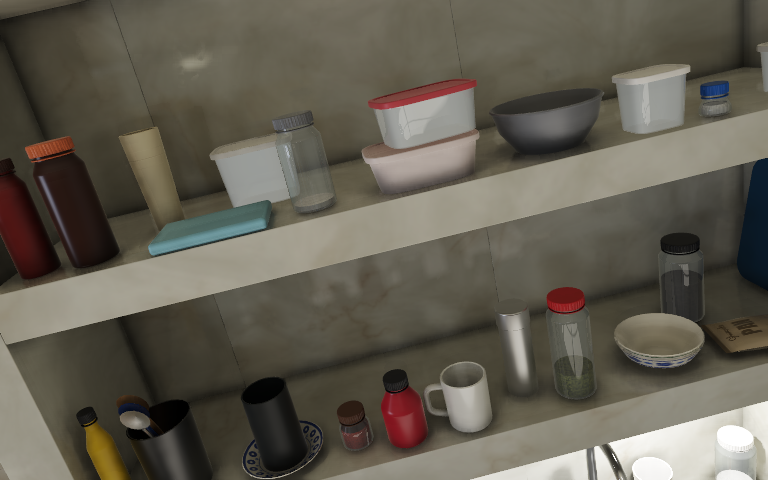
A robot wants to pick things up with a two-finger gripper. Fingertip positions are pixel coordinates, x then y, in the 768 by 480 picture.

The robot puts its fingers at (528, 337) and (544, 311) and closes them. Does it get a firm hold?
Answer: No

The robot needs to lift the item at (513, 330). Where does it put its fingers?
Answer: [[490, 324], [535, 318]]

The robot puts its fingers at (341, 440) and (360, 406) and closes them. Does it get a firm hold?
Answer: No

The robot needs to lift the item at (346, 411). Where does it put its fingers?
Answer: [[335, 428], [371, 417]]

